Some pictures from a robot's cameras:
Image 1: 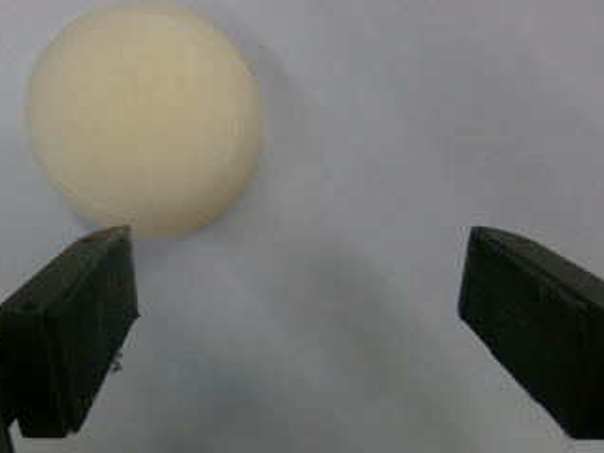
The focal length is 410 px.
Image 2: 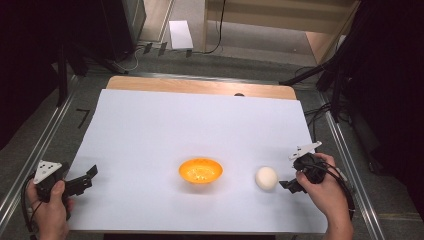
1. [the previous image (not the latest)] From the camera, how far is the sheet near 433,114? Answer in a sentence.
The range from the camera to the sheet near 433,114 is 5.9 in.
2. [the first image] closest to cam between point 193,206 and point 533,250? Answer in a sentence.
Of point 193,206 and point 533,250, the one in front from the camera's view is point 533,250.
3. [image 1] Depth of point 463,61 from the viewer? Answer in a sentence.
Point 463,61 sits 6.0 in from the camera.
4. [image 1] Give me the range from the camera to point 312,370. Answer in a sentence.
The range from the camera to point 312,370 is 5.4 in.
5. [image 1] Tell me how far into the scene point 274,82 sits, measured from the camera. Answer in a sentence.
The depth of point 274,82 is 5.7 in.
